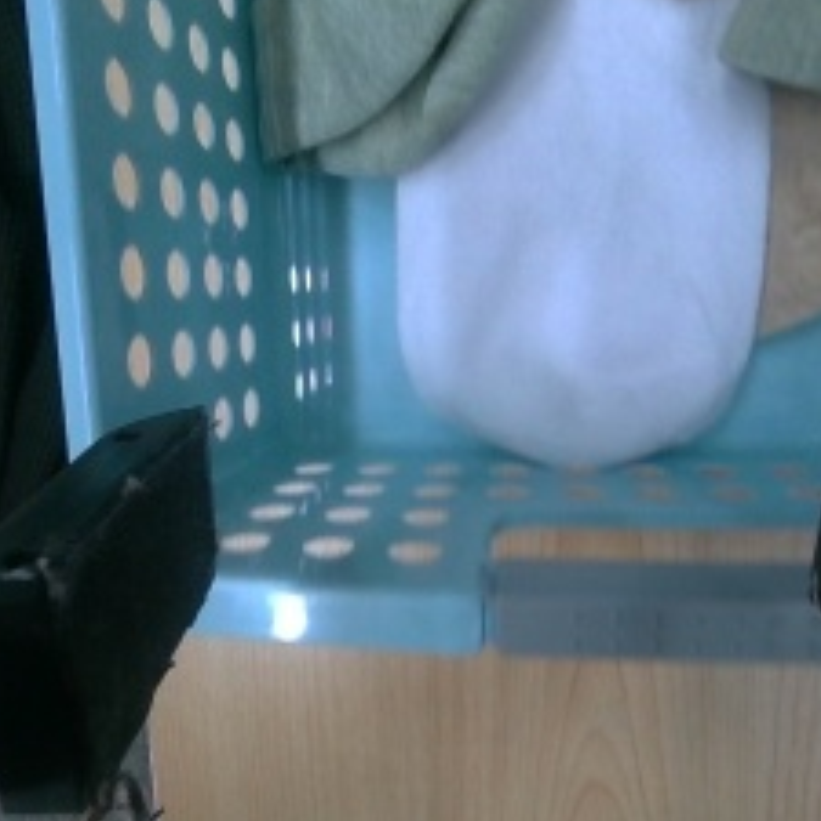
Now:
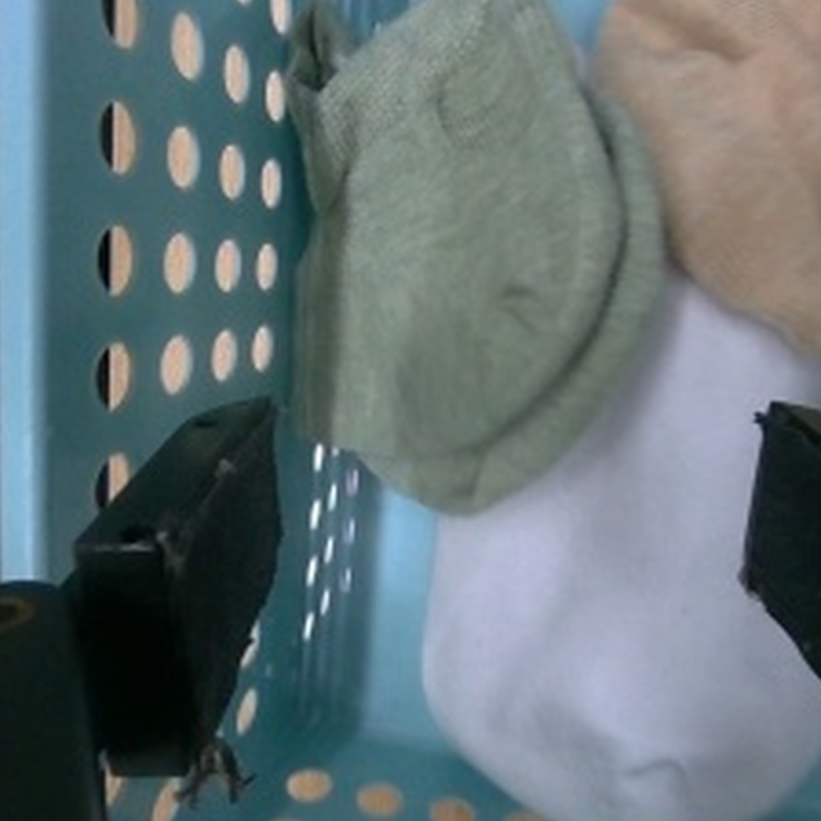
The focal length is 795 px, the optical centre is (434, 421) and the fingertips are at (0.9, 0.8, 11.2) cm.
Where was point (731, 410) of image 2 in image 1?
[630, 54]
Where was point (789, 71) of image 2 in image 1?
out of view
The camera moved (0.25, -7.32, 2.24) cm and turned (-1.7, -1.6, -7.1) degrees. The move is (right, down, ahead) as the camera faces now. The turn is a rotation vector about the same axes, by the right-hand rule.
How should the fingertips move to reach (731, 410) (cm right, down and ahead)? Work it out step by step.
Match in image 1: (630, 54)
Lens distortion: small
Without the rotation = (630, 54) rotated by (1.7, 1.6, 7.1) degrees = (703, 51)
Parallax in y = 51 - 410 = -359 px
Pixels from centre = 51 - 421 = -370 px
Depth = (focal length × move down - pixels from centre × move ahead) / parallax = (795 × (-7.32) - (-370) × 2.24) / (-359) = (-5819.4 - (-828.8)) / (-359) = -4990.6 / (-359) = 13.9 cm
Right of the camera = (x - centre x) × depth / focal length = (731 - 434) × 13.9 / 795 = 5.2 cm
Down from the camera = (y - centre y) × depth / focal length = (410 - 421) × 13.9 / 795 = -0.2 cm
From the fingertips = (right, down, depth) - fingertips = (5.2, -0.2, 13.9) - (0.9, 0.8, 11.2) = (4.3, -1.0, 2.7) cm
If I closed now, would that point be between the fingertips? no
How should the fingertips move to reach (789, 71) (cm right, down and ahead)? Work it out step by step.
Match in image 1: out of view, so can't triangulate
Estimated depth ≈ 13.3 cm
Right of the camera = (x - centre x) × depth / focal length = (789 - 434) × 13.3 / 795 = 5.9 cm
Down from the camera = (y - centre y) × depth / focal length = (71 - 421) × 13.3 / 795 = -5.9 cm
From the fingertips = (right, down, depth) - fingertips = (5.9, -5.9, 13.3) - (0.9, 0.8, 11.2) = (5.0, -6.7, 2.1) cm
If I closed now, would that point be between the fingertips? no
